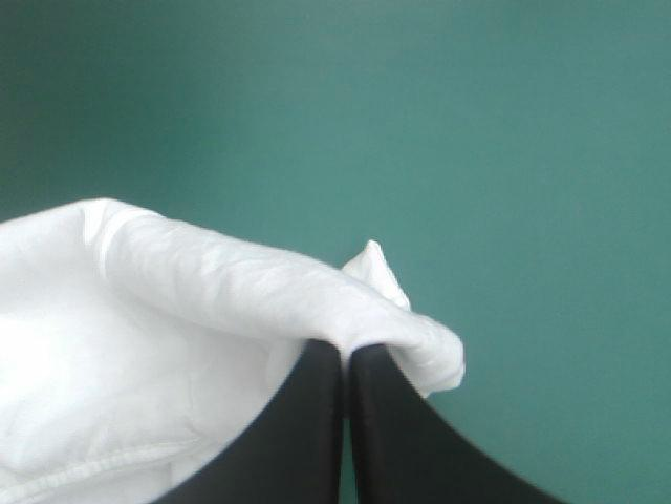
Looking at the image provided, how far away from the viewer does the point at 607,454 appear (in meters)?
0.216

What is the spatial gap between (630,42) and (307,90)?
16.4 centimetres

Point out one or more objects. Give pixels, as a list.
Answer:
- T-shirt [156,306]

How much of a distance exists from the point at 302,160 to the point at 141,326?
0.334 feet

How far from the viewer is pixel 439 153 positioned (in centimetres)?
24.4

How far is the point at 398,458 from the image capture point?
69 mm

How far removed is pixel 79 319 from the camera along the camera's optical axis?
189 millimetres

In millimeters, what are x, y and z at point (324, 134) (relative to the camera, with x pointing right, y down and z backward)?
(-5, -44, -245)

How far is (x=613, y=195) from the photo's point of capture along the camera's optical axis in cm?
24.3

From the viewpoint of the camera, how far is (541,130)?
0.249m

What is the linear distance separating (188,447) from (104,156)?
0.134m

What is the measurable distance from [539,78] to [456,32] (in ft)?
0.153

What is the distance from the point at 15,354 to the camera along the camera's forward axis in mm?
186

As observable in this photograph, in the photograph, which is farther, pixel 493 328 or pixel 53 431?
pixel 493 328

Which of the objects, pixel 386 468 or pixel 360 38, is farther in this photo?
pixel 360 38

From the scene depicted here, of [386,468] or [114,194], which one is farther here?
[114,194]

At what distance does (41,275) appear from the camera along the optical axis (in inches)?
7.29

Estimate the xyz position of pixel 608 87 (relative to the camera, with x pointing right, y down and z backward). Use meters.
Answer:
(0.134, -0.068, -0.256)
